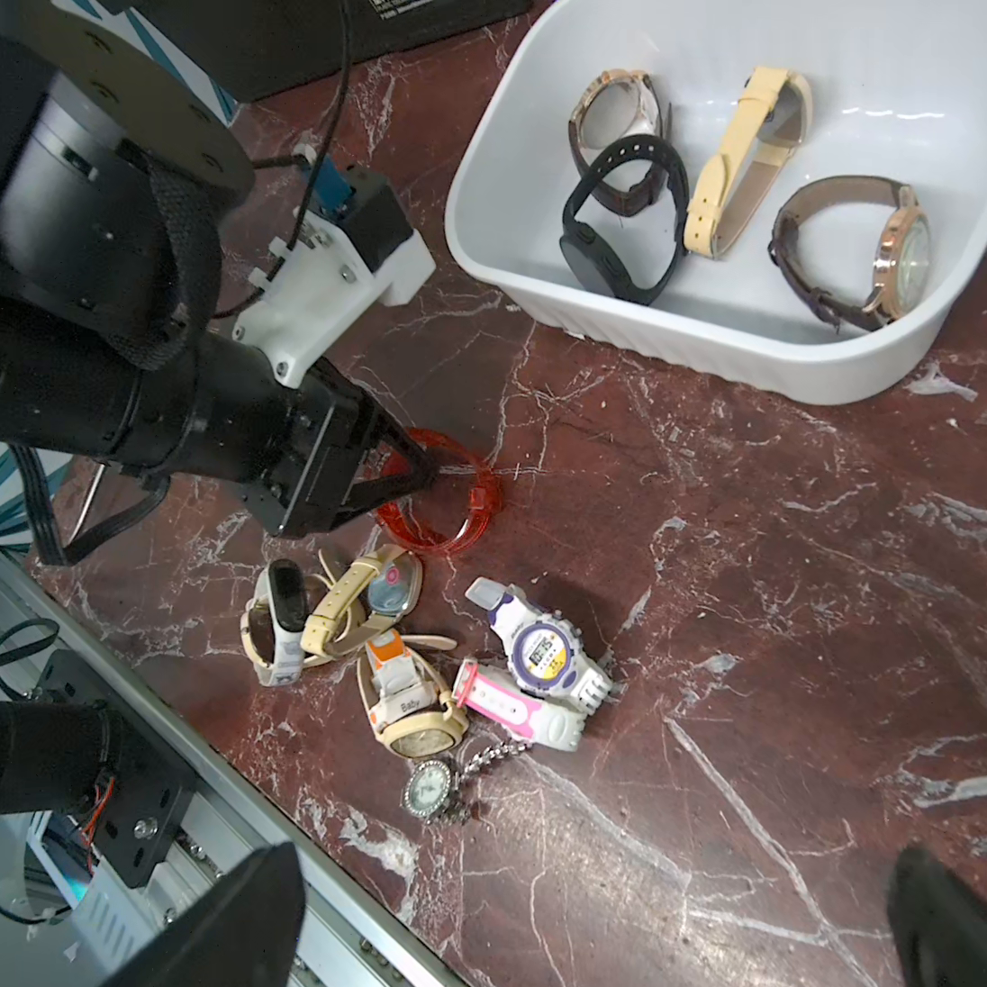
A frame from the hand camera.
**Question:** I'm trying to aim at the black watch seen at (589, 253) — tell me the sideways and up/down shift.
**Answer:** 0.1 cm right and 6.9 cm up, roughly.

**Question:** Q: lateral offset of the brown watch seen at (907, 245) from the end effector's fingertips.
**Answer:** It comes to 12.5 cm right.

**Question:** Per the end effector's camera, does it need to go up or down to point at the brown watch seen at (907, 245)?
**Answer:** Head up to aim at the brown watch seen at (907, 245).

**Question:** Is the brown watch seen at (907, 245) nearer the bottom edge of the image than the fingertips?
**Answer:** No.

